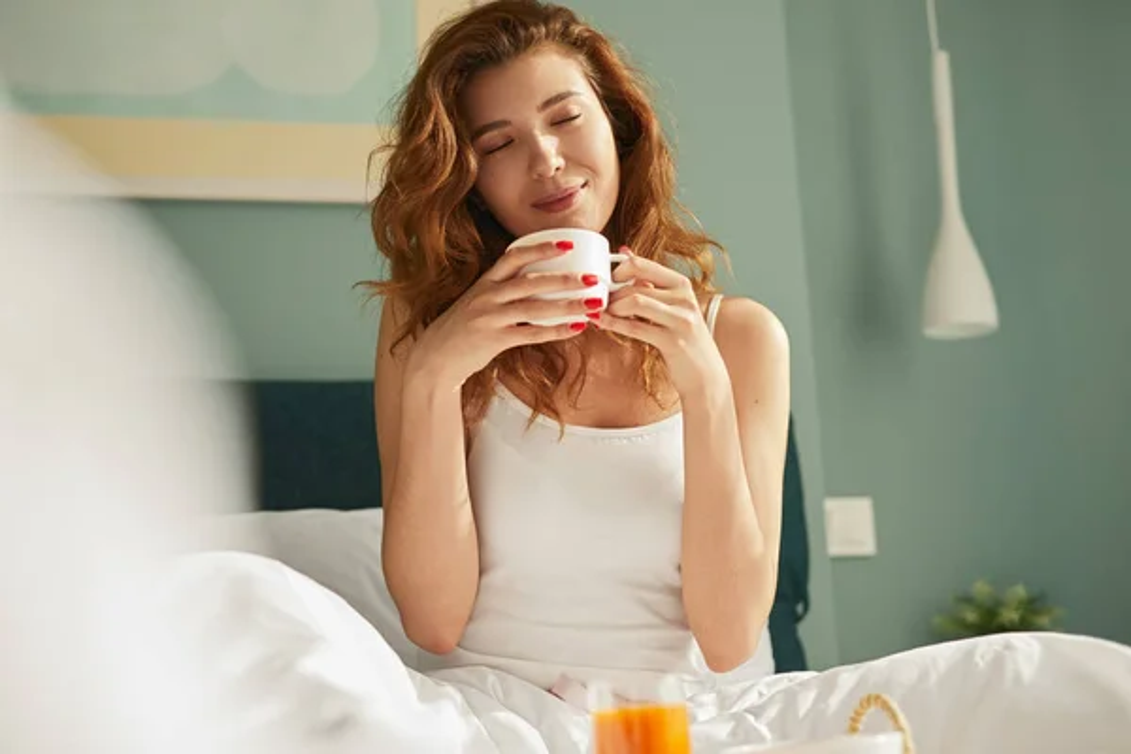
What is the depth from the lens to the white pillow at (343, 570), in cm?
179.6
